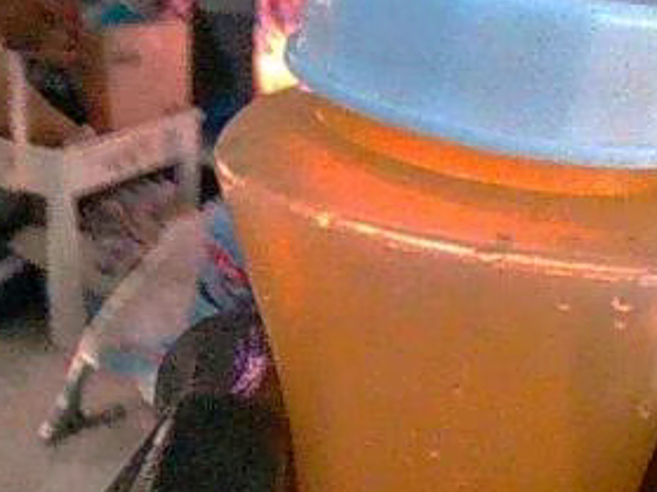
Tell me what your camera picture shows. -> A large orange, translucent-looking container with a light blue top fills the right side, with a pale wooden-looking frame and blurry clutter behind it on the left.
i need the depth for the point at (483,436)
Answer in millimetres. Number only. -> 68
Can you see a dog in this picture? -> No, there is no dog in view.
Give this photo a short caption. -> Orange container with blue top
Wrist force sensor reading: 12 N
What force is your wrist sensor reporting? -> My wrist force sensor is reporting 12 N.
